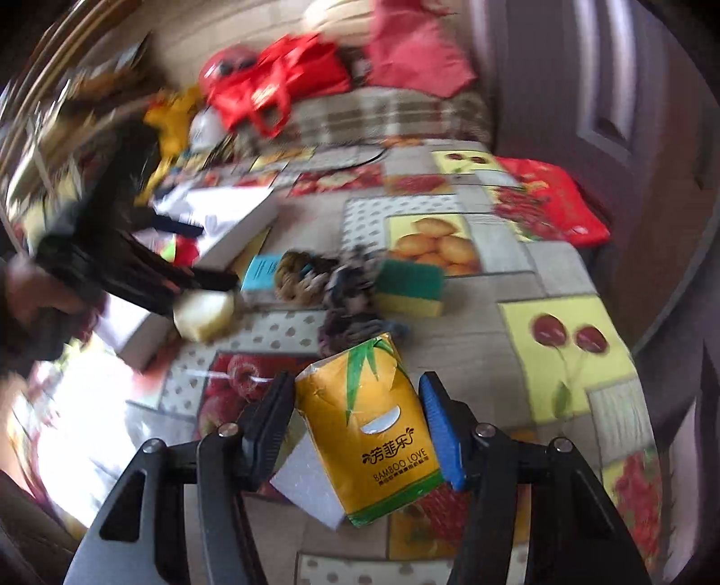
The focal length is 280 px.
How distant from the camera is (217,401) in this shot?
0.673 ft

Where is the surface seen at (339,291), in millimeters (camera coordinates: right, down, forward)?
(-13, -10, 213)

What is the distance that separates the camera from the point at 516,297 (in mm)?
238

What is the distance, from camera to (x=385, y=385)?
0.108m

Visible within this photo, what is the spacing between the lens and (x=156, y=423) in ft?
0.628

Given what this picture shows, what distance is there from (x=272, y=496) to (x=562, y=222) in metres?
0.694

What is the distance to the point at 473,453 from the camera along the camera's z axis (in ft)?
0.224

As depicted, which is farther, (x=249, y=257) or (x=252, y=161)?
(x=252, y=161)

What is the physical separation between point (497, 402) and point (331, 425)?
0.136m

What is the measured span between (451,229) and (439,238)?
26mm

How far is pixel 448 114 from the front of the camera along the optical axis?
56.0 cm

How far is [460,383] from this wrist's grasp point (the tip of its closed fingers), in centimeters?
10.1

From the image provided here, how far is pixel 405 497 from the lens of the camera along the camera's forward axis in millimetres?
87

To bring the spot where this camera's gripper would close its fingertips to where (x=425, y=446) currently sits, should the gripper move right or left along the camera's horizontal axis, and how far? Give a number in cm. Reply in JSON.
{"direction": "right", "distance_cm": 2.5}

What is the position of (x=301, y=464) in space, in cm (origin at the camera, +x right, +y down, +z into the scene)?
(-3.5, 10.0, 15.1)

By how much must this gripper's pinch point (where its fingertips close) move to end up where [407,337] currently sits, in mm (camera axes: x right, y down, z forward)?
(40, -9, 98)

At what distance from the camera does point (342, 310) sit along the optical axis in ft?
0.717

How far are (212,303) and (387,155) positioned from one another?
0.453 m

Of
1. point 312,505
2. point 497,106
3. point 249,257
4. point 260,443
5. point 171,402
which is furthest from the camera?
point 497,106

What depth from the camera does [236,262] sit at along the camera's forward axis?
0.332 m

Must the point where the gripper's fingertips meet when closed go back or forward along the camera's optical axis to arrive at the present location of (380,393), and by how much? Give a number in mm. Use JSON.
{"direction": "back", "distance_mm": 23}

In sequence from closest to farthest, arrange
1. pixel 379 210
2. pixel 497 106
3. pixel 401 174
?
pixel 379 210 → pixel 401 174 → pixel 497 106

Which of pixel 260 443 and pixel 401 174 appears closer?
pixel 260 443

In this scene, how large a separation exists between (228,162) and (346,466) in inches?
39.03

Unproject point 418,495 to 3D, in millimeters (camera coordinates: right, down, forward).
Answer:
(24, 74, 88)

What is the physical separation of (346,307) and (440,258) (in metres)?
0.131

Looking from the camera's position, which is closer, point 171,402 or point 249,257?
point 171,402
